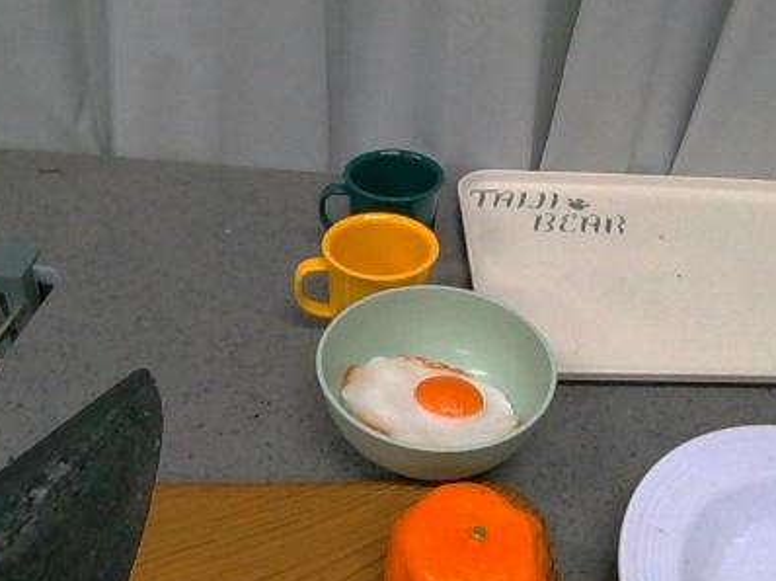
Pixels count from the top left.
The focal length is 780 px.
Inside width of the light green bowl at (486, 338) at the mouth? 125 mm.
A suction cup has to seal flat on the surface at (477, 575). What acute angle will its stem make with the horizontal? 70 degrees.
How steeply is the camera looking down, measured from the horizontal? 36 degrees.
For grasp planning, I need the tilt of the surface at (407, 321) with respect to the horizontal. 66 degrees.
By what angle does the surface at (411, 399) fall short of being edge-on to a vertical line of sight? 85 degrees.
